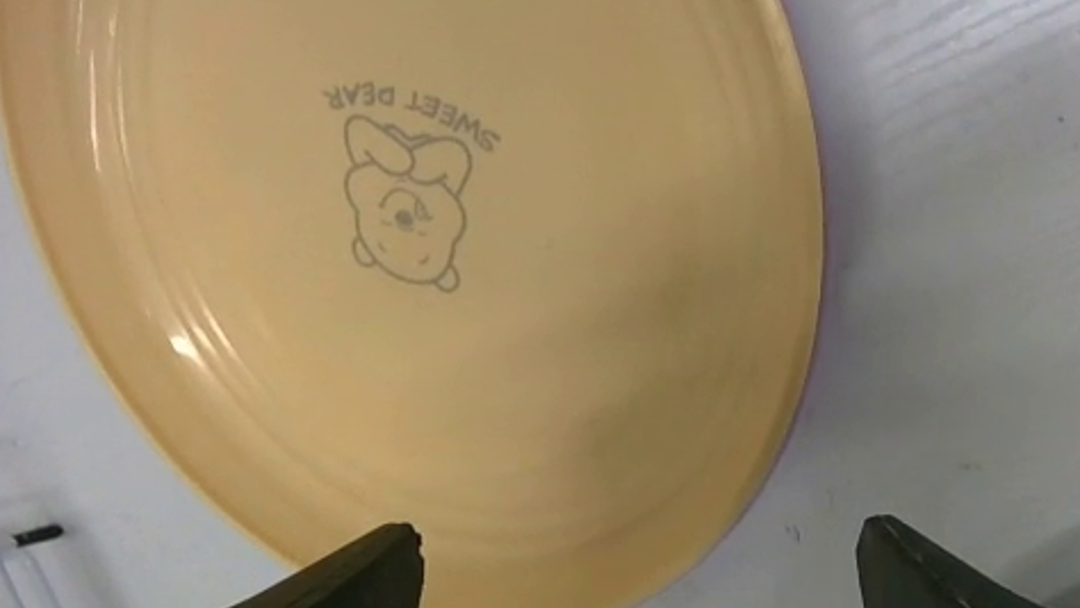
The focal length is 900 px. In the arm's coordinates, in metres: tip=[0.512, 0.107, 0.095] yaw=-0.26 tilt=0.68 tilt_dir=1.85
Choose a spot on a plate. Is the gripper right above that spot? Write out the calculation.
Plate: at (420, 181)
Going straight down, the gripper lands at: (713, 465)
Error right in the image: about -0.076 m
Error up in the image: about 0.054 m
Image right, in the arm's axes = (cos(yaw), sin(yaw)) = (cos(-0.26), sin(-0.26)) = (0.966, -0.257)
Image up, in the arm's axes = (-sin(yaw), cos(yaw)) = (0.257, 0.966)
Move = error right * image right + error up * image up = -0.076 * (0.966, -0.257) + 0.054 * (0.257, 0.966) = (-0.060, 0.072) m
New position = tip + move = (0.512, 0.107) + (-0.060, 0.072) = (0.452, 0.179) m
Length of the move = sqrt((-0.060)^2 + 0.072^2) = 0.094 m
Lined up (within 0.02 m)? 0.094 >= 0.02, so no
